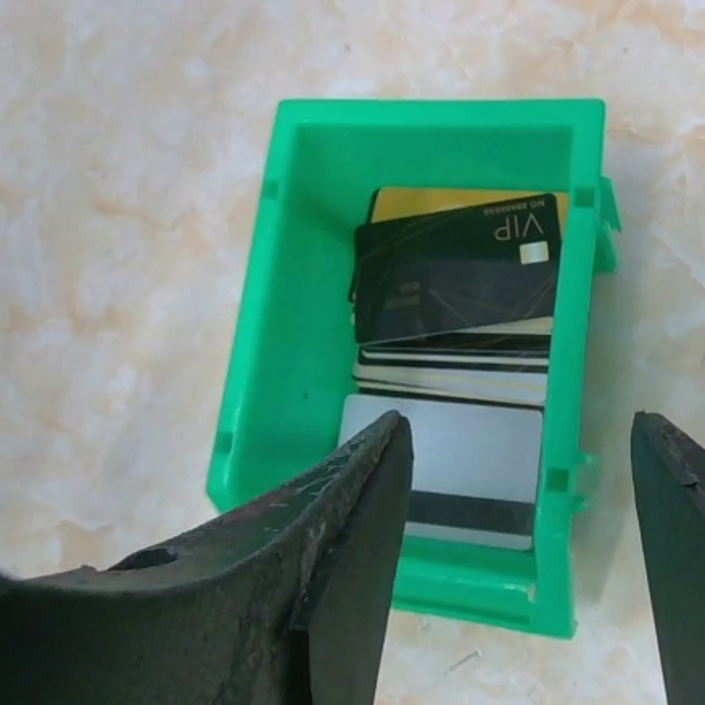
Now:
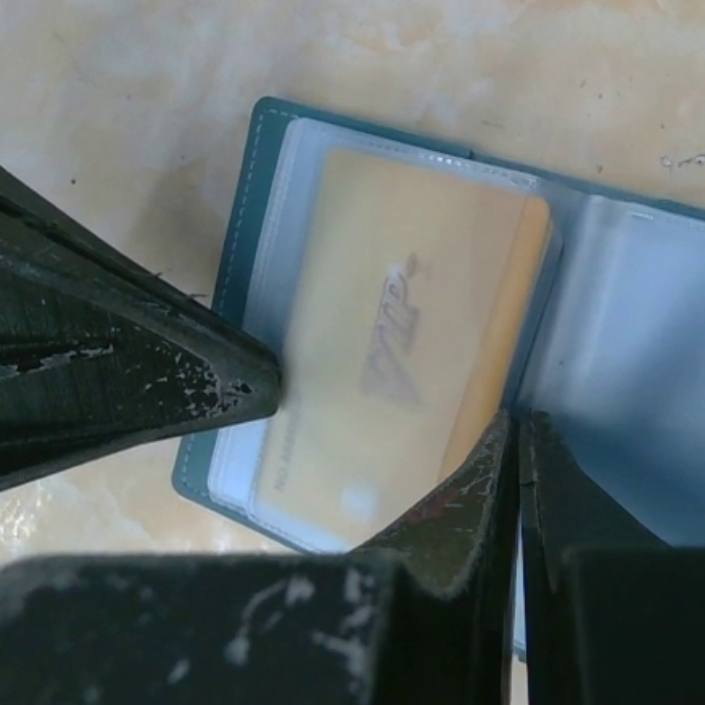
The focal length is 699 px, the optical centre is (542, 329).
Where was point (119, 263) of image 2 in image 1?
moved
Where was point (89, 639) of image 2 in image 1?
on the gripper
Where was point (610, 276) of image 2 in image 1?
out of view
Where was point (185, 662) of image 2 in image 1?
on the gripper
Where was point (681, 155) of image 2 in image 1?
out of view
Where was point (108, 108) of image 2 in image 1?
out of view
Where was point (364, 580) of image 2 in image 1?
on the gripper
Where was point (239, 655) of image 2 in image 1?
on the gripper
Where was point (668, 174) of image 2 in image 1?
out of view
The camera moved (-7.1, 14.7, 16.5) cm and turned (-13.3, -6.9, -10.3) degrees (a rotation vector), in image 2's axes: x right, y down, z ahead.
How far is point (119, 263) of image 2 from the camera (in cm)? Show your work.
Match in image 1: it moved, so can't triangulate
Estimated depth: about 13.7 cm
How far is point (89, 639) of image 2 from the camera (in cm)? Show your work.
Match in image 1: it moves with the camera, so can't triangulate
Estimated depth: about 3.1 cm
